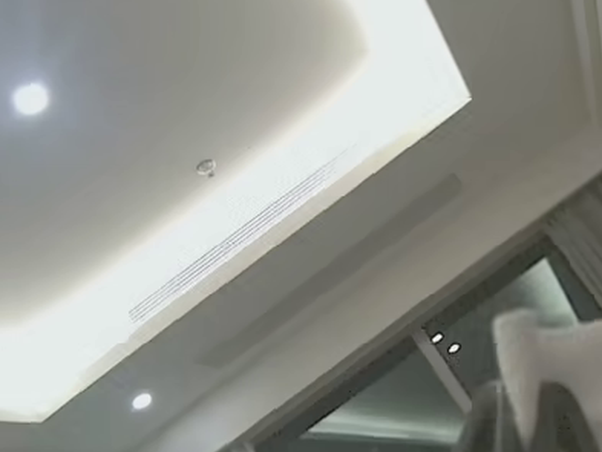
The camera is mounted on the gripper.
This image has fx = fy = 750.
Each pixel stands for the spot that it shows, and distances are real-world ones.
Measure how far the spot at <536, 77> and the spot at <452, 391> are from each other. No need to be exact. 161 centimetres
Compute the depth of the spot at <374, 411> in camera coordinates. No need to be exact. 390 centimetres
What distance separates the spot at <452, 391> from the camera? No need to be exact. 373 centimetres
